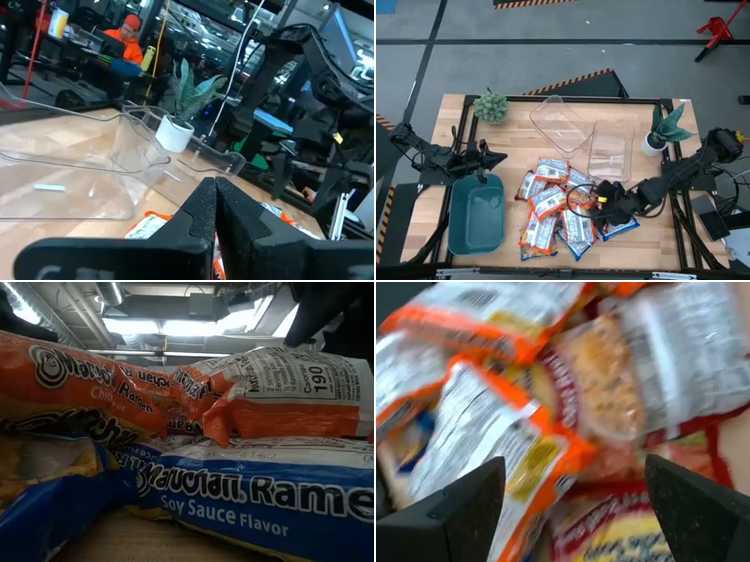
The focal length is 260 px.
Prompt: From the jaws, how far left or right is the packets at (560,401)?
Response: 0.6 centimetres to the left

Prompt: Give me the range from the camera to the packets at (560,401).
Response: approx. 16.8 centimetres

